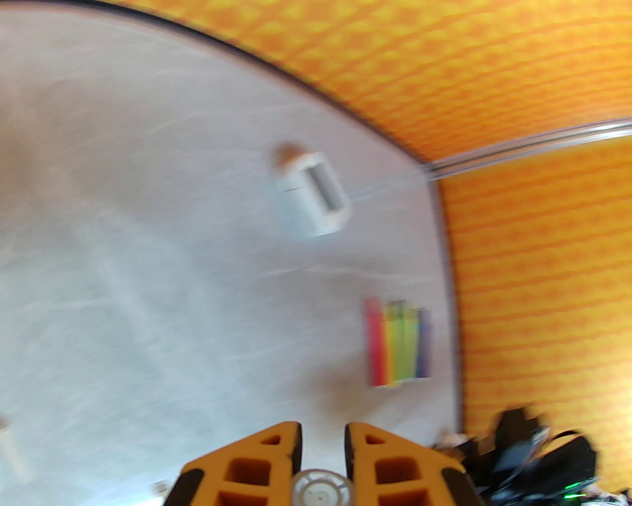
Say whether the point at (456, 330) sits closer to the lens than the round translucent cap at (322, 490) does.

no

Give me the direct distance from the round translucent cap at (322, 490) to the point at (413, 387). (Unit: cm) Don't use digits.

fifty centimetres

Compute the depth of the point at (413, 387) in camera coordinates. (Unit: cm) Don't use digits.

fifty centimetres

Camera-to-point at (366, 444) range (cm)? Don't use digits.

seven centimetres

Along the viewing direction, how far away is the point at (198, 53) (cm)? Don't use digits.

twenty-seven centimetres

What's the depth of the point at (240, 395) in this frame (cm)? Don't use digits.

twenty-six centimetres

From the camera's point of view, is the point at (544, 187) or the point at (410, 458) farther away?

the point at (544, 187)

